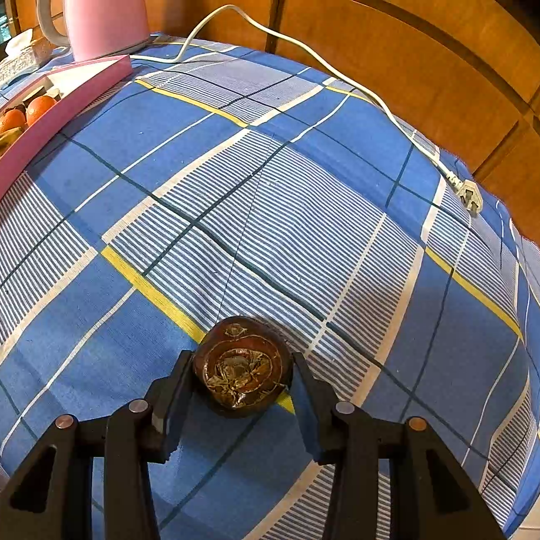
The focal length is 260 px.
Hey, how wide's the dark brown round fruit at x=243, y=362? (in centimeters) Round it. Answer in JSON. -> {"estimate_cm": 4}
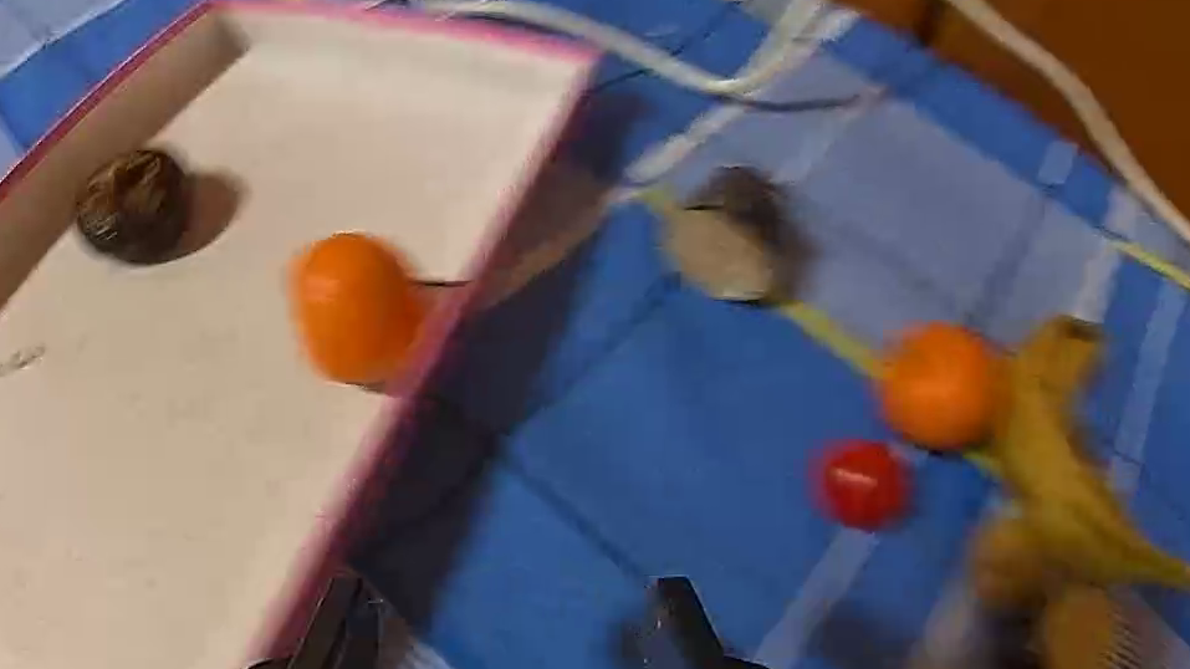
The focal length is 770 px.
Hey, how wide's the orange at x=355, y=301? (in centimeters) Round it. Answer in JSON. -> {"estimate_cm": 3}
